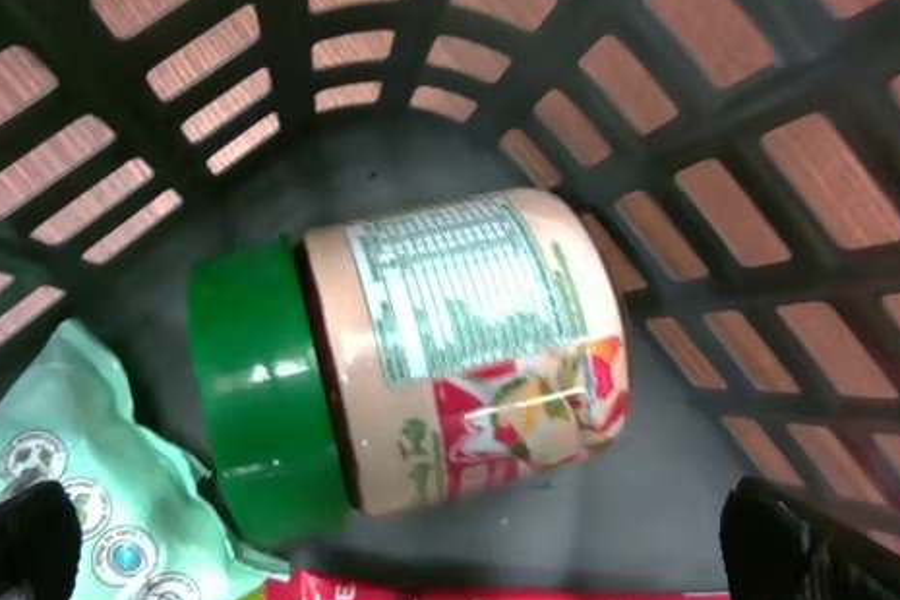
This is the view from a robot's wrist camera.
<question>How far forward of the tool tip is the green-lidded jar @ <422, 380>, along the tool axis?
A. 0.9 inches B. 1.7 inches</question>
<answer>A</answer>
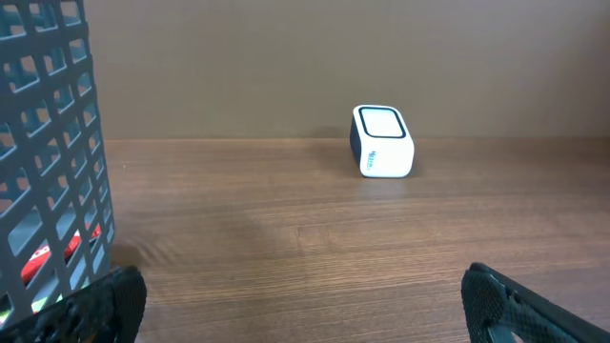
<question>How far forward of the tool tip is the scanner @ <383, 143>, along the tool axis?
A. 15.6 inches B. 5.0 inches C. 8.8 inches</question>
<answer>A</answer>
